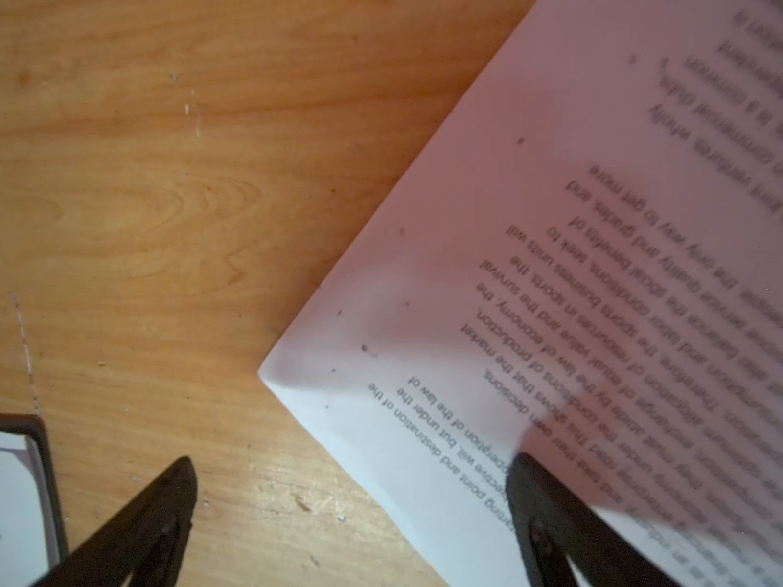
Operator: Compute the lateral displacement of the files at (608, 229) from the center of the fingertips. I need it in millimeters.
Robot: 66 mm right.
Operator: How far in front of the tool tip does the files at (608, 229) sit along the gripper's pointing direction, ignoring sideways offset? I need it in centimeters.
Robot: About 1.9 cm.
